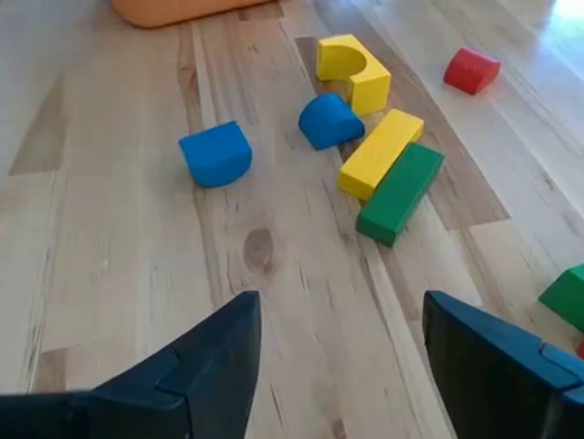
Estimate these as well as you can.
Vertical direction in the photo, the green bar at column 386, row 212 to the yellow arch at column 346, row 63: up.
The way the yellow bar at column 398, row 129 must go, vertically in the frame, to land at the yellow arch at column 346, row 63 is up.
Best lateral move for the gripper to line up with the yellow bar at column 398, row 129: right.
The correct sideways move for the gripper to avoid the green bar at column 386, row 212 is to the left.
